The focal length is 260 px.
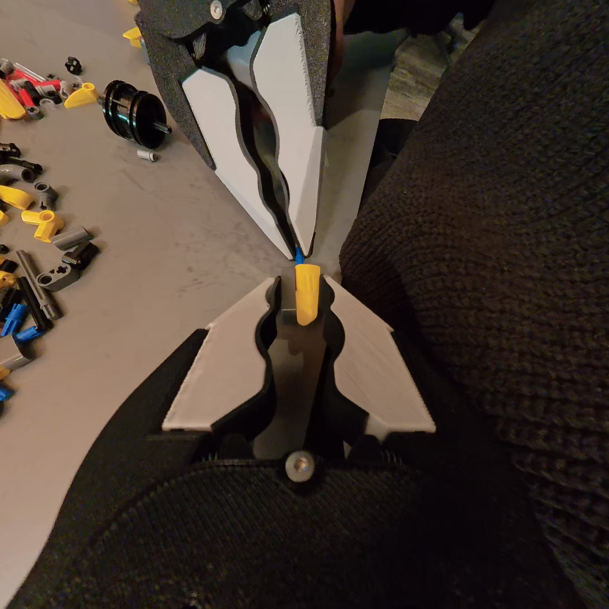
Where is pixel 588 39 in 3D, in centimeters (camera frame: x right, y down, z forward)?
(8.3, -7.8, 7.5)

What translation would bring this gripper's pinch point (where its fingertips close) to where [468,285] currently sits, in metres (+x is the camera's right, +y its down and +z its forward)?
(0.057, 0.008, -0.063)

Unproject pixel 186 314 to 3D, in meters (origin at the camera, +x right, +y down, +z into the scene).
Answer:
(-0.066, 0.006, 0.142)

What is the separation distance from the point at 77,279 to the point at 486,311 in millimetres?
187

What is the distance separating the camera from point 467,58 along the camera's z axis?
126mm

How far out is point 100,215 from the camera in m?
0.152

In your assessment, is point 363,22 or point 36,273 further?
point 363,22

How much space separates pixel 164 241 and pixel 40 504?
13.2 cm

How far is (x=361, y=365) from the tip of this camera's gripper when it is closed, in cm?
8.2

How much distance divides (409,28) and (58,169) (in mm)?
305

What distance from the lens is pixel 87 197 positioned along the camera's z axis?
154mm

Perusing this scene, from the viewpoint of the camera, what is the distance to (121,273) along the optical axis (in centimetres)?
14.3

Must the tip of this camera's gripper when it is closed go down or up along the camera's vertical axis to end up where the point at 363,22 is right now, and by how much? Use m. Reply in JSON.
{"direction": "up", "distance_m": 0.223}

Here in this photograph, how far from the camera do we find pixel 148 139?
0.165 metres

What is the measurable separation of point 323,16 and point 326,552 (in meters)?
0.168

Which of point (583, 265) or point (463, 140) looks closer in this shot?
point (583, 265)

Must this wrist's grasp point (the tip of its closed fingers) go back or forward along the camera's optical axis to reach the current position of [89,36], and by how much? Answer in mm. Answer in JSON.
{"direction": "forward", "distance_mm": 46}

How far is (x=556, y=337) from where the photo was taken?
6.6 centimetres

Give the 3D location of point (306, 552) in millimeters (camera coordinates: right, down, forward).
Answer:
(0, 40, 41)

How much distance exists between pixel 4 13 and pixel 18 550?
343 mm

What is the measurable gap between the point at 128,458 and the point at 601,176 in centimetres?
13.7

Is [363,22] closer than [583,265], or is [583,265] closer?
[583,265]

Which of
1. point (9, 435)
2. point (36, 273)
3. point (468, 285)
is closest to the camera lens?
point (468, 285)

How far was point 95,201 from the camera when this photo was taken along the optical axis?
154mm

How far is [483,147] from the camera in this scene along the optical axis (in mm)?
97

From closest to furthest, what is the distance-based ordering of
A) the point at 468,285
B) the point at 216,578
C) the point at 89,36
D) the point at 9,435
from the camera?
1. the point at 216,578
2. the point at 468,285
3. the point at 9,435
4. the point at 89,36

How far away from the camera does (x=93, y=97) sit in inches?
6.93
